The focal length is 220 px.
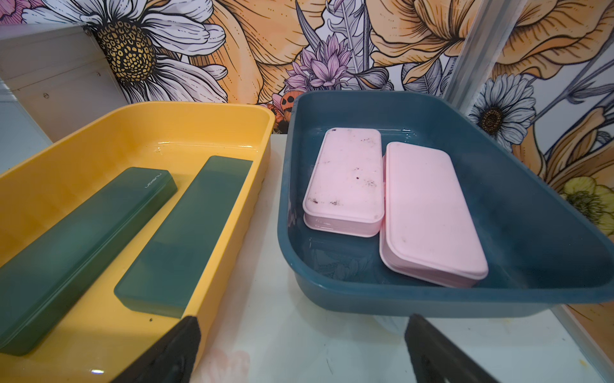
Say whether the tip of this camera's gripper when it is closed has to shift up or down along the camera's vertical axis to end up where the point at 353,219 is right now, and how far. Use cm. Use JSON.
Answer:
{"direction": "up", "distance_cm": 3.1}

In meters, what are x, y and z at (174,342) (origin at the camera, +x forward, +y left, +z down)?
(0.076, 0.045, 0.047)

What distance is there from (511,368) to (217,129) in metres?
0.43

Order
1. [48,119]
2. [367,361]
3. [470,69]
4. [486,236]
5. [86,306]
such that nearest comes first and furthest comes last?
1. [367,361]
2. [86,306]
3. [486,236]
4. [48,119]
5. [470,69]

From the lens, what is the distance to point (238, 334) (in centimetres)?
17.5

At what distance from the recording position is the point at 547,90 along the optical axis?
271 millimetres

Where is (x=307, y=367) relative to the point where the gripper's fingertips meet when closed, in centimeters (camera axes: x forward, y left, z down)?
(6.5, -0.4, 6.7)

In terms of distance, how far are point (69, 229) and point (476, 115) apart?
0.59 m

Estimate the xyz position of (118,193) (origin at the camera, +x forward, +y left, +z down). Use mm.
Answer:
(252, 215, -7)

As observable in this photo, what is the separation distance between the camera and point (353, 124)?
16.15 inches

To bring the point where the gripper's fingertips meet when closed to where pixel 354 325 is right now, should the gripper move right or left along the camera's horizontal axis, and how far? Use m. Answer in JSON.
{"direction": "right", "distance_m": 0.044}

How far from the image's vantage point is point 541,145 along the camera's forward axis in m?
0.27

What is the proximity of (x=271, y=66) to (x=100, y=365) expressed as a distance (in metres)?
0.41

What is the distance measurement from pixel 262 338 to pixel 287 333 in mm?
20

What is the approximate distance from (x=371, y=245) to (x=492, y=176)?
0.16 m

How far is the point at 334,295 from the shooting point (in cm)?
13.8

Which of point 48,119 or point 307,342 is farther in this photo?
point 48,119

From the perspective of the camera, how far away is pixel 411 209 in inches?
9.31

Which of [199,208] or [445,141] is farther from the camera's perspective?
[445,141]

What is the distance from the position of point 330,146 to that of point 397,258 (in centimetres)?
17.9

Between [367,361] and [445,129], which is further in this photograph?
[445,129]

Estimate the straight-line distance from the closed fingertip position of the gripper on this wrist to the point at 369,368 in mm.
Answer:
106

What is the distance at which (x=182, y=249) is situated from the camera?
19.9cm

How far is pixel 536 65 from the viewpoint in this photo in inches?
11.08

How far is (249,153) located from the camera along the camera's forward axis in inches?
13.81

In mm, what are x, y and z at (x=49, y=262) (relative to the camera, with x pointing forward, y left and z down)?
(195, 230, 53)

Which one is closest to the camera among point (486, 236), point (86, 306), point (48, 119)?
point (86, 306)
